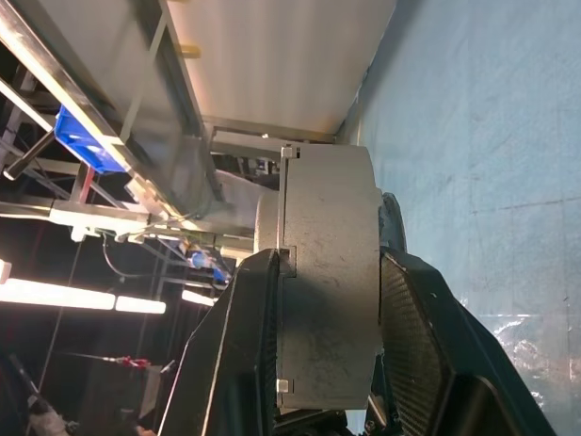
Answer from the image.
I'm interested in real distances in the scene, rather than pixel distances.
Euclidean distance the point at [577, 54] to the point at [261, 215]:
21.2 cm
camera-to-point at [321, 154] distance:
11.1 cm
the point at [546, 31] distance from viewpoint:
23.6 cm
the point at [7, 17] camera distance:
33.9 cm
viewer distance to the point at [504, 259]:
23.1 cm
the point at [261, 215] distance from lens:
11.5 cm
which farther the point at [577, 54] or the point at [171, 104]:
the point at [171, 104]
